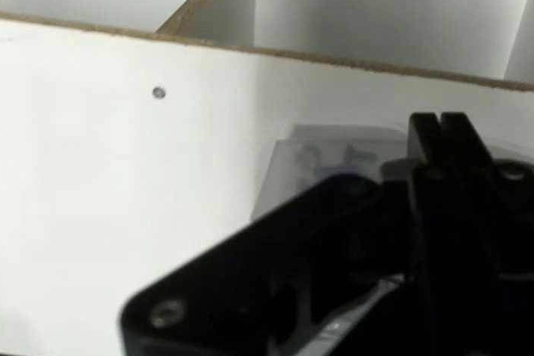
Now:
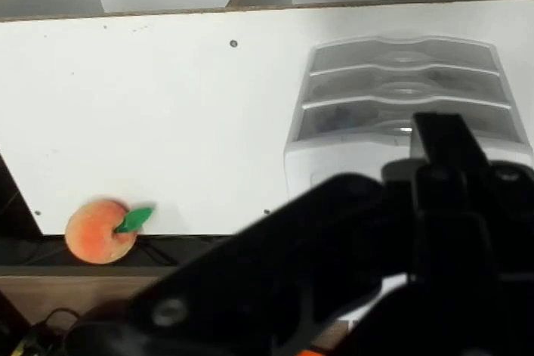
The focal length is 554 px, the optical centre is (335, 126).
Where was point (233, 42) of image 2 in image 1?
[157, 91]
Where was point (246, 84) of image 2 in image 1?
[168, 160]
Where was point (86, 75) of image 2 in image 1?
out of view
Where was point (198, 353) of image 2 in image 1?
on the gripper
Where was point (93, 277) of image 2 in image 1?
out of view
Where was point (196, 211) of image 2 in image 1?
[55, 332]
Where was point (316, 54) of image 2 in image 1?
[297, 138]
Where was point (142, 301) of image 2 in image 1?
on the gripper
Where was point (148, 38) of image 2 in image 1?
[11, 60]
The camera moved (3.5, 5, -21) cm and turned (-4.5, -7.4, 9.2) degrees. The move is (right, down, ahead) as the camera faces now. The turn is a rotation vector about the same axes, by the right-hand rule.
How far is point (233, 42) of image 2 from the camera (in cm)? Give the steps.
In image 1: (157, 91)
Lens distortion: small
Without the rotation = (157, 91) rotated by (4.5, 7.4, -9.2) degrees = (226, 72)
Parallax in y = 72 - 42 = 30 px
Pixels from centre = 72 - 126 = -54 px
Depth = (focal length * move down - pixels from centre * move ahead) / parallax = (554 * 5 - (-54) * (-21)) / 30 = (2770 - 1134) / 30 = 1636 / 30 = 54.5 cm
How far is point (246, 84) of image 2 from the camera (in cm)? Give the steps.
In image 1: (168, 160)
Lens distortion: small
Without the rotation = (168, 160) rotated by (4.5, 7.4, -9.2) degrees = (248, 136)
Parallax in y = 136 - 84 = 52 px
Pixels from centre = 136 - 126 = 10 px
Depth = (focal length * move down - pixels from centre * move ahead) / parallax = (554 * 5 - 10 * (-21)) / 52 = (2770 - (-210)) / 52 = 2980 / 52 = 57.3 cm
